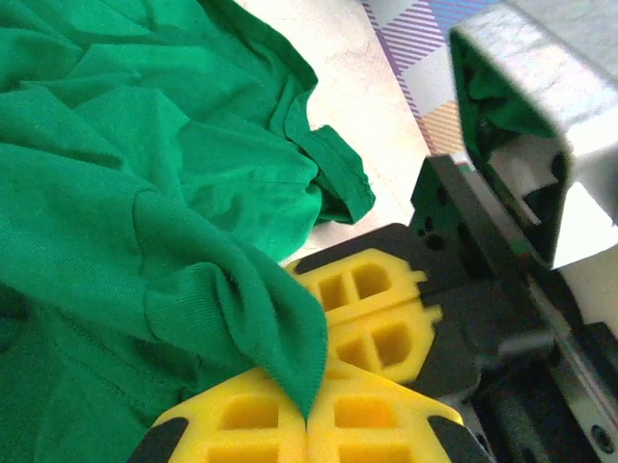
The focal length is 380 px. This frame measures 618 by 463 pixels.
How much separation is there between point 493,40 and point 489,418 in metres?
0.107

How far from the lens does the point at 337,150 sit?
30.9cm

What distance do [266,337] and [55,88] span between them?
169mm

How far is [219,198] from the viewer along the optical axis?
0.240 metres

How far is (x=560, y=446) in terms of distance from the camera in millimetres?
95

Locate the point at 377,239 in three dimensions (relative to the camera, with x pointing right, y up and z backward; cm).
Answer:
(2.3, -0.2, -11.7)

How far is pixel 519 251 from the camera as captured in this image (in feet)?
0.347

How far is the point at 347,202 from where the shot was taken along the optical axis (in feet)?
1.004

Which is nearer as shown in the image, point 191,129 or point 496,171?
point 496,171

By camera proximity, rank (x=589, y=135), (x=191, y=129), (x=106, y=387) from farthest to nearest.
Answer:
(x=191, y=129) > (x=106, y=387) > (x=589, y=135)

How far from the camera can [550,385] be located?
101 mm

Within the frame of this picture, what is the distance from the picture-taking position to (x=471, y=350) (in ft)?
0.299

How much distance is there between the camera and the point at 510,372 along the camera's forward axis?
9.9 centimetres

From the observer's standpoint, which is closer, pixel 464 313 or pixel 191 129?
pixel 464 313

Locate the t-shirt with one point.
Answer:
[146,194]

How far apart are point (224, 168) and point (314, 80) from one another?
18.2 centimetres

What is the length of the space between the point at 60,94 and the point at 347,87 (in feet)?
1.209

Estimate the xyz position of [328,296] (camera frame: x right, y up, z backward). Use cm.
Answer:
(0.8, -2.0, -11.6)
